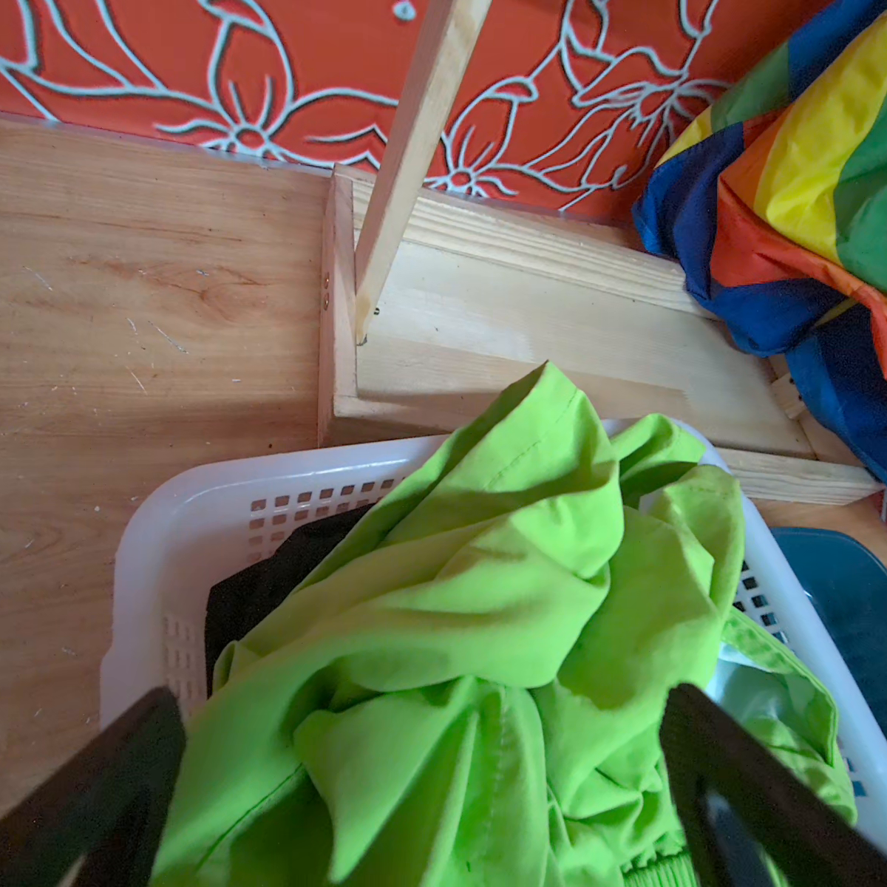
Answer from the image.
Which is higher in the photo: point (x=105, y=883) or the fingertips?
the fingertips
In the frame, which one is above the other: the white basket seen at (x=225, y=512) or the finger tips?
the white basket seen at (x=225, y=512)
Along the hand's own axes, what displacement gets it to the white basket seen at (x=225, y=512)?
left 83 mm / down 38 mm / forward 113 mm
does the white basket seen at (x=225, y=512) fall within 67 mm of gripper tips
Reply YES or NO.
NO
